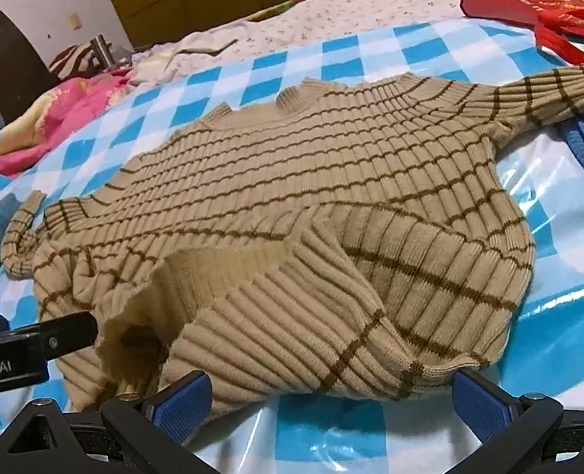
Q: Let me know the depth of the point at (250, 320).
[a] 446 millimetres
[b] 181 millimetres
[c] 284 millimetres
A: [b]
Q: Let me know the depth of the point at (75, 3).
[a] 881 millimetres
[b] 3204 millimetres
[c] 462 millimetres
[d] 1680 millimetres
A: [d]
Q: Let me know the depth of the point at (560, 442).
[a] 41 millimetres
[b] 24 millimetres
[c] 69 millimetres
[d] 15 millimetres
A: [c]
Q: Let me know the depth of the point at (130, 343).
[a] 177 millimetres
[b] 109 millimetres
A: [a]
Q: Let me know the depth of the point at (165, 154).
[a] 450 millimetres
[b] 1364 millimetres
[c] 783 millimetres
A: [a]
Q: Let me know the depth of the point at (192, 327).
[a] 172 millimetres
[b] 1015 millimetres
[c] 311 millimetres
[d] 562 millimetres
A: [a]
Q: Find out if the point at (53, 8) is farther than 620 millimetres from the camera
[a] No
[b] Yes
A: [b]
